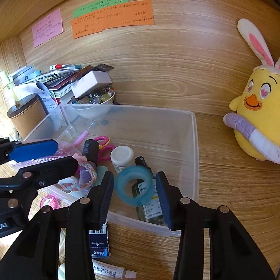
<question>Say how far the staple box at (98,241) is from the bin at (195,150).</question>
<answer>Close to 153 millimeters.</answer>
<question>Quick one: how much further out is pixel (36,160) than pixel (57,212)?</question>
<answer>62 millimeters farther.</answer>
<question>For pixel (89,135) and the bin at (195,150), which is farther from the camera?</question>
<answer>Farther: pixel (89,135)</answer>
